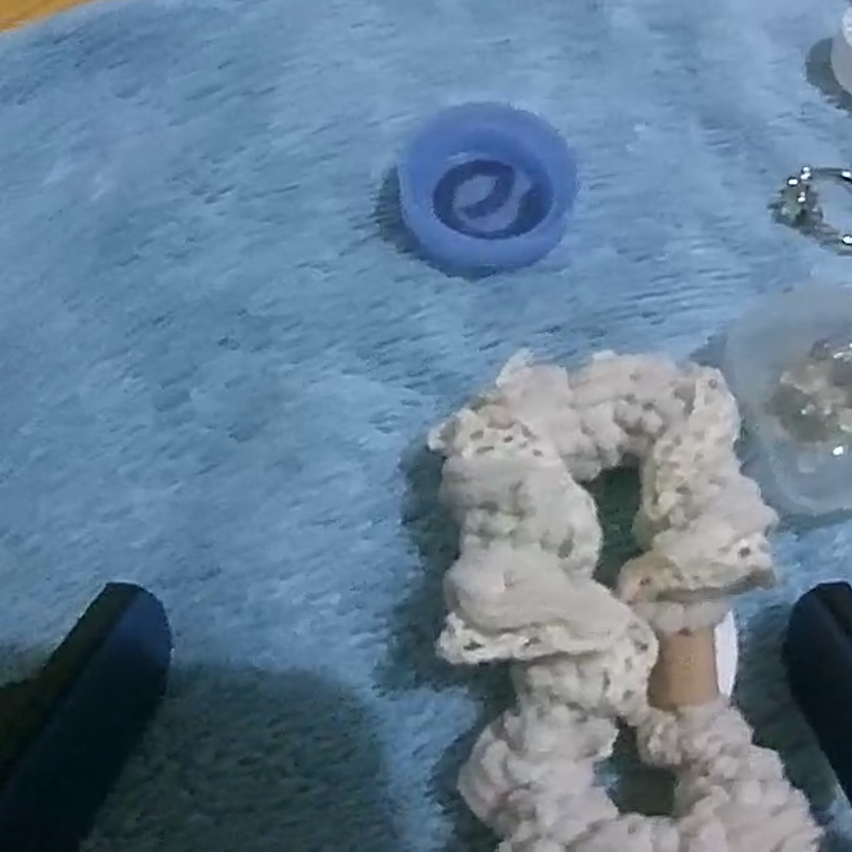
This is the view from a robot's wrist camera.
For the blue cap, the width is 1.2 inches.
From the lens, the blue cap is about 6.0 inches away.
